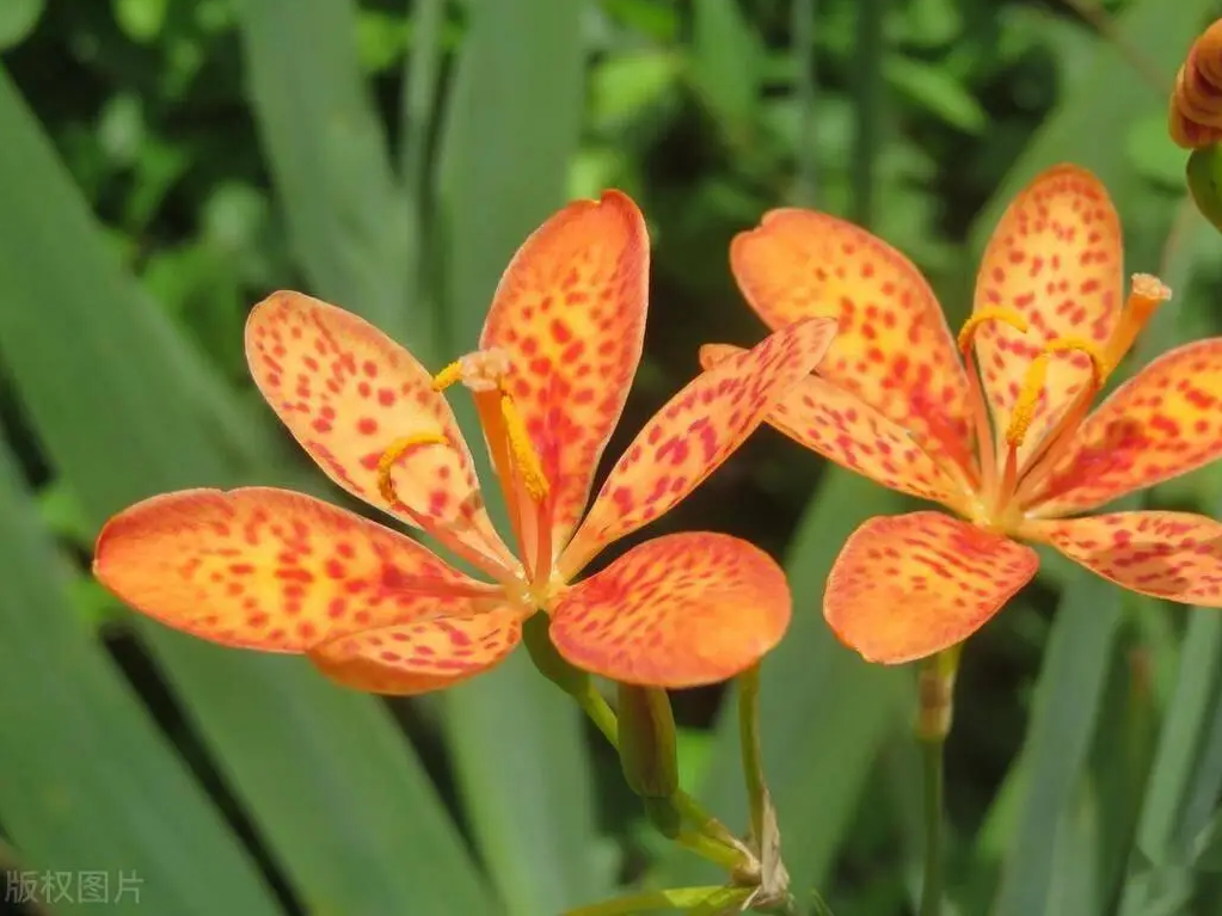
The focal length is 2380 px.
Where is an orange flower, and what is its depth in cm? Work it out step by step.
Location: (437, 491)
Opposite edges: (93, 565), (822, 352)
Size in pixels = √((822 − 93)² + (565 − 352)²) = 759 px
Real size ≈ 5.2 cm
Depth = focal length × real size / size in pixels = 2380 × 5.2 / 759 = 16.3 cm
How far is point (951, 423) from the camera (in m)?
0.182
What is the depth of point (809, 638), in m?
0.220
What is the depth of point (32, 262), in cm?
20.7
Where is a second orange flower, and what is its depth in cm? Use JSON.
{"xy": [1017, 416], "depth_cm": 17.3}
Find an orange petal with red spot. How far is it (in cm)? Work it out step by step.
Location: (274, 567)
Opposite edges: (93, 551), (501, 594)
Size in pixels = √((501 − 93)² + (594 − 551)²) = 410 px
Real size ≈ 2.7 cm
Depth = focal length × real size / size in pixels = 2380 × 2.7 / 410 = 15.7 cm
